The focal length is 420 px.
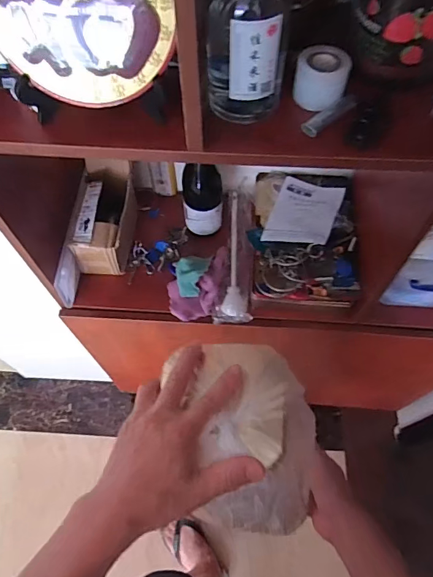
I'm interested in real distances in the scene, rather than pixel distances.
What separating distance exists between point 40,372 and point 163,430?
1.222m

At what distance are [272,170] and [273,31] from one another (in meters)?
0.517

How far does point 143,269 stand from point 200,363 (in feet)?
1.576

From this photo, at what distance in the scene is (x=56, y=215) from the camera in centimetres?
86.9

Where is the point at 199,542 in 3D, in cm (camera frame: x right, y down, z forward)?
(-4.8, 71.9, 119.2)

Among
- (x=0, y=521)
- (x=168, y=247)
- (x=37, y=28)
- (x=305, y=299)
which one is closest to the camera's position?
(x=37, y=28)

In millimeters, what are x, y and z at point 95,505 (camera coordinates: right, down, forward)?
(-97, 174, 338)

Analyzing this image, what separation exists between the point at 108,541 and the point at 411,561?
1.328 metres

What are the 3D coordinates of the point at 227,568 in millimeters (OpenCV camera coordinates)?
(31, 803, 1209)

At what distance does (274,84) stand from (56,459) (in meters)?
1.300

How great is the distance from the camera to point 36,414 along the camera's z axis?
142.4 cm

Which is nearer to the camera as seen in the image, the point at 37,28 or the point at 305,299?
the point at 37,28

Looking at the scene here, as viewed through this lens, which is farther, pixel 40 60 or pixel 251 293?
pixel 251 293

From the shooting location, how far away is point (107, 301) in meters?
0.874

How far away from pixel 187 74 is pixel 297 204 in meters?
0.516

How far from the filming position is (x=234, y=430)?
37.9cm

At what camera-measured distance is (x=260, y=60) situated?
1.360ft

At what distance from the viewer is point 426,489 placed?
1.309m

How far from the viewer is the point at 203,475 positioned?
0.346 metres

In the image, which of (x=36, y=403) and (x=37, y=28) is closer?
(x=37, y=28)

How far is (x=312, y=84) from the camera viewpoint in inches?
18.65

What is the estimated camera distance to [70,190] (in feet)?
2.827

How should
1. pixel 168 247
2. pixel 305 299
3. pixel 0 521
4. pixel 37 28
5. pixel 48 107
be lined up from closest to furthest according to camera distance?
pixel 37 28 → pixel 48 107 → pixel 305 299 → pixel 168 247 → pixel 0 521
